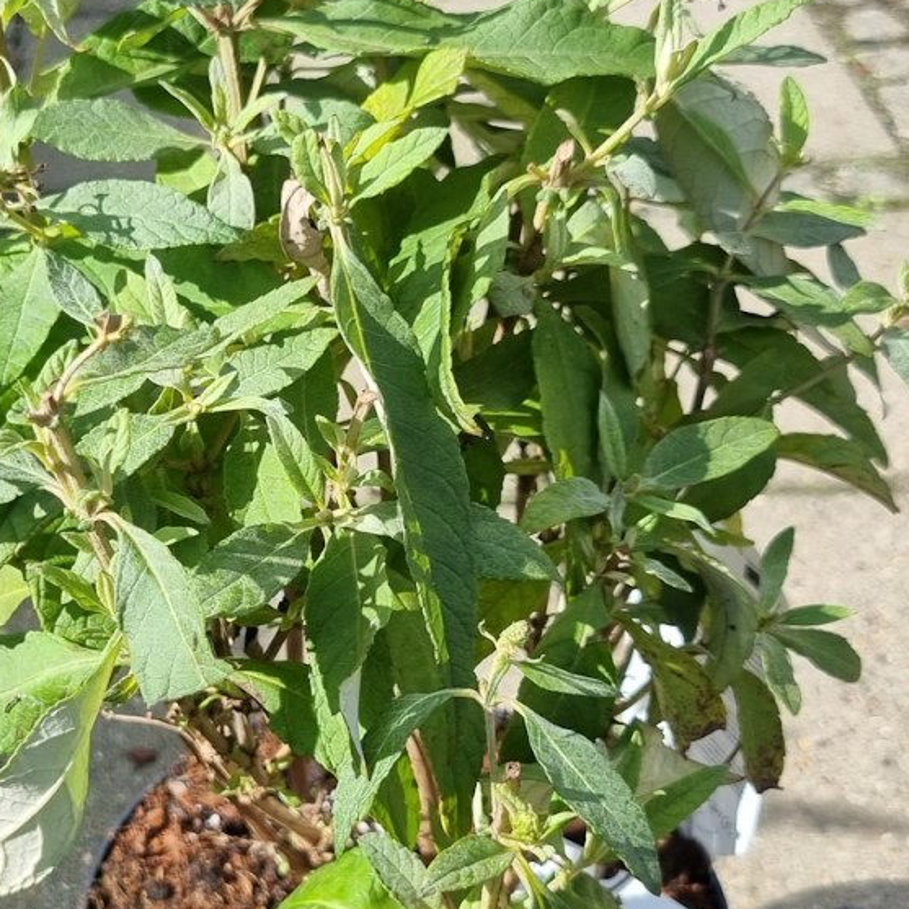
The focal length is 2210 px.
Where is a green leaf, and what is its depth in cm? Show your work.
Pixel: (416, 462)
Endpoints: (348, 247), (469, 678)
Size in the image = √((469 − 348)² + (678 − 247)²) = 448 px
Physical size ≈ 12.3 cm
Distance from the camera = focal length × physical size / size in the image = 2210 × 12.3 / 448 = 60.7 cm
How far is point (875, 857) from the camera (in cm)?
99.3
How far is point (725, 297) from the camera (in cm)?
72.9
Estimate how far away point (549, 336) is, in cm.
68.0
